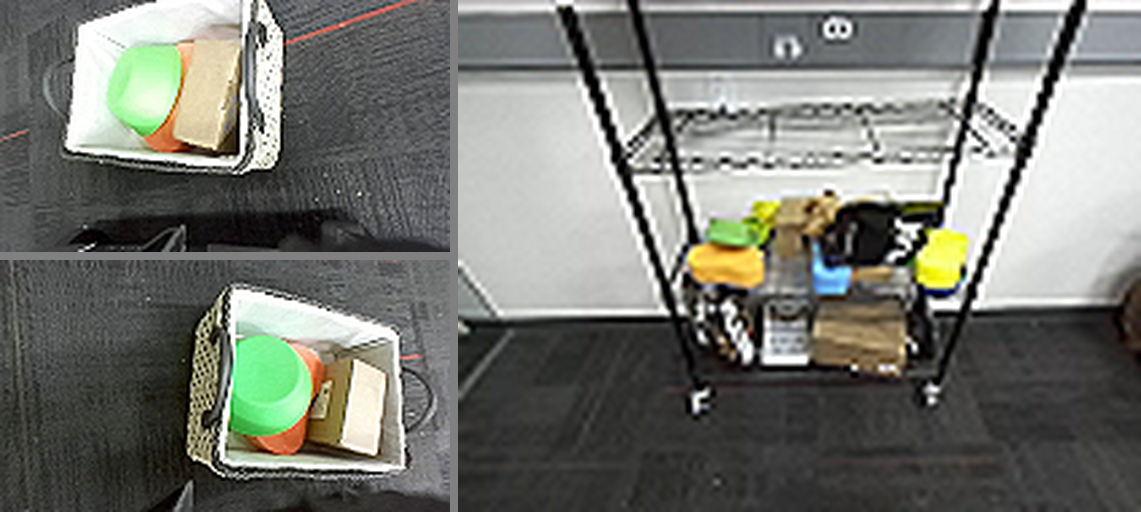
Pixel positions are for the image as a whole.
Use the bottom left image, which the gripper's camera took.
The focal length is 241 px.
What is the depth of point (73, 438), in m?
0.409
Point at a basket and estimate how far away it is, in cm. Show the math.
Position in the image: (207, 387)
Opposite edges: (295, 296), (295, 475)
Size in pixels = 475 − 296 = 179 px
Real size ≈ 28.6 cm
Distance from the camera = focal length × real size ÷ size in pixels = 241 × 28.6 ÷ 179 = 38.5 cm
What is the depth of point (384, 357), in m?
0.492
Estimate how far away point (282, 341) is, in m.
0.425
